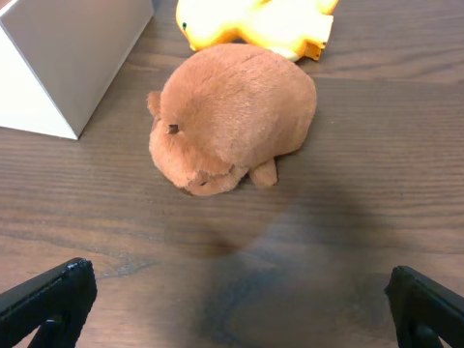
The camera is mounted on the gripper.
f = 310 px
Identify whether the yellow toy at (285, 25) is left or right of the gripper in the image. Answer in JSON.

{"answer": "right"}

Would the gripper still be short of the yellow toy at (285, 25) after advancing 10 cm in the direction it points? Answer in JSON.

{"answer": true}

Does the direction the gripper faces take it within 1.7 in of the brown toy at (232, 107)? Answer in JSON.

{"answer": true}

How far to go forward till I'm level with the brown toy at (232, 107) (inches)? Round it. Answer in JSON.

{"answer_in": 4}

